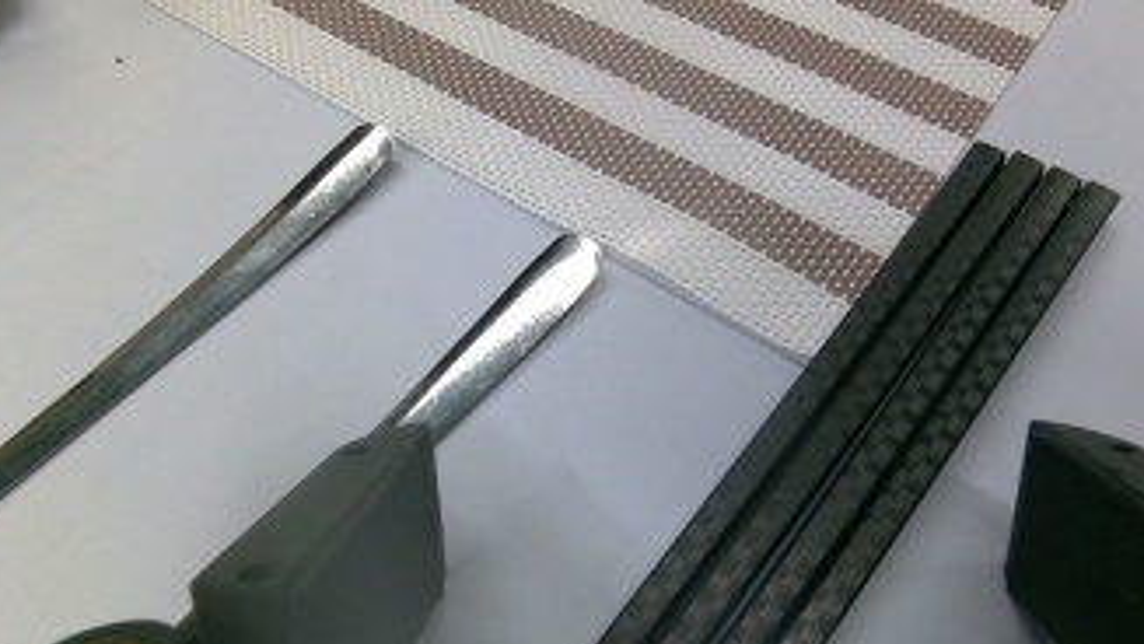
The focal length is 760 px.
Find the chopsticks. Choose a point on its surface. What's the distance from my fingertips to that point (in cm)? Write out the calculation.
Where the fingertips would meet: at (716, 462), depth ≈ 11.2 cm
Chopsticks: at (827, 474), depth ≈ 10.4 cm
Forward = object depth − fingertip depth = 10.4 − 11.2 = -0.8 cm
Right of the fingertips ≈ 1.5 cm
Down from the fingertips ≈ 0.1 cm
Straight-line distance = √(forward² + right² + down²) = √((-0.8)² + 1.5² + 0.1²) = 1.7 cm
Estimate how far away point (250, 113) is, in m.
0.15
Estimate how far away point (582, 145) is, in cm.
14.1
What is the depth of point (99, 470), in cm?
11.1
